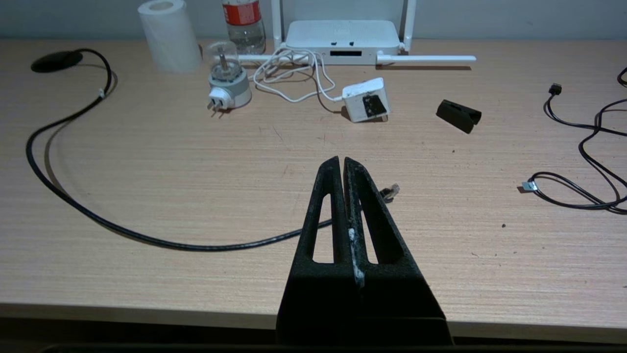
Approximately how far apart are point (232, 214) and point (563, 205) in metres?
0.381

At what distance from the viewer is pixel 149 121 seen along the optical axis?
48.3cm

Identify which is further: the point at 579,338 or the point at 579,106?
the point at 579,106

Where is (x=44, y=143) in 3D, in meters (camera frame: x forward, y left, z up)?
(0.451, 0.385, 0.054)

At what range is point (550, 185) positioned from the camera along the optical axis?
1.276 ft

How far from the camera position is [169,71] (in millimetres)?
591

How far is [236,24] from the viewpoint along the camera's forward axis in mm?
587

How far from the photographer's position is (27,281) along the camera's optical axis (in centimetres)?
30.6

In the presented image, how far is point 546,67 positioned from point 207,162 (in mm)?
632

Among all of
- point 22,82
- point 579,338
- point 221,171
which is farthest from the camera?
point 22,82

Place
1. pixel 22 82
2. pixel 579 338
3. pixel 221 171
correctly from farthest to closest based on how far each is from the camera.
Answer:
pixel 22 82
pixel 221 171
pixel 579 338

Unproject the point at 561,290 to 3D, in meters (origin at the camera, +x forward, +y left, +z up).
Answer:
(0.296, -0.233, -0.103)

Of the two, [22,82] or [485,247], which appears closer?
[485,247]

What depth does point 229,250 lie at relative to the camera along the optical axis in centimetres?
32.6

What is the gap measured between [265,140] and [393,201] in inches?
7.63

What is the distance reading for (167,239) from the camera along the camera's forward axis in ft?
1.099

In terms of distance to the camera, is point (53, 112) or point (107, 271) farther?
point (53, 112)

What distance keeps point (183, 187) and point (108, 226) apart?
0.292 ft

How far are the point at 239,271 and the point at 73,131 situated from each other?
0.367 metres

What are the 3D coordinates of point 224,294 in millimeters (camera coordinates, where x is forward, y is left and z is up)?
(293, 83, -104)

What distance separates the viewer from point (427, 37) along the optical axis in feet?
2.242

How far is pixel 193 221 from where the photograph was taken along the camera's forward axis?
351 millimetres

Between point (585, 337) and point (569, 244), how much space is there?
9.2 centimetres
